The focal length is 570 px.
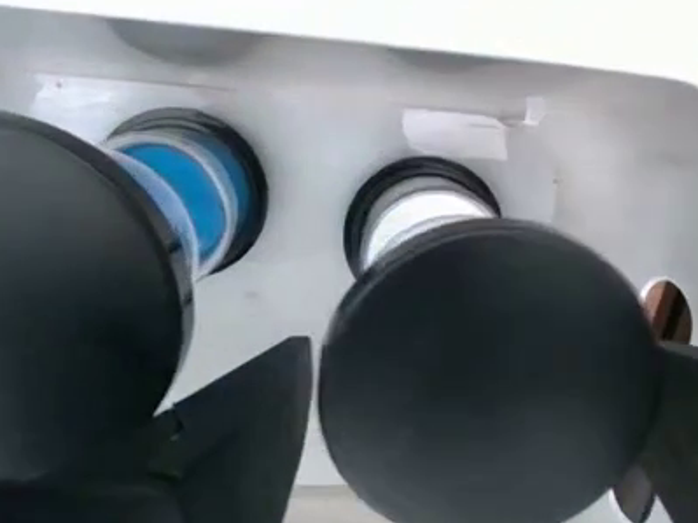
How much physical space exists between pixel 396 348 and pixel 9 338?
49 millimetres

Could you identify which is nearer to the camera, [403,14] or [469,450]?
[469,450]

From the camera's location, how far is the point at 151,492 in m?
0.057

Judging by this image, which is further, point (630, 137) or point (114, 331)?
point (630, 137)

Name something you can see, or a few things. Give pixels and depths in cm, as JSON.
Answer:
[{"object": "teal round cap", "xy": [200, 189], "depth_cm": 12.1}]

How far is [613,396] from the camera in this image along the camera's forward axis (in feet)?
0.243

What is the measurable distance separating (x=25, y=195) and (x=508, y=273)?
60mm

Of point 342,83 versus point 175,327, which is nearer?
point 175,327

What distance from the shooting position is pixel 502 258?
70mm

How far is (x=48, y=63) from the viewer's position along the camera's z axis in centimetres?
15.9

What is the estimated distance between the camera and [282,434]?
0.296 ft

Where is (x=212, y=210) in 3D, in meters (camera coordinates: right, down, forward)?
(-0.028, -0.011, 0.124)

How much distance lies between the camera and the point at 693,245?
4.31 inches

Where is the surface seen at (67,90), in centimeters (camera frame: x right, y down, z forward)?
(-7.5, -4.6, 16.2)

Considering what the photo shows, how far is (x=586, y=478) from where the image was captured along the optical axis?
0.077 meters

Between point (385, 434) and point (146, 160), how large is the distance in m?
0.075

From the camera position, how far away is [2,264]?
7.5 cm

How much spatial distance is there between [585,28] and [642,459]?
12.6 centimetres
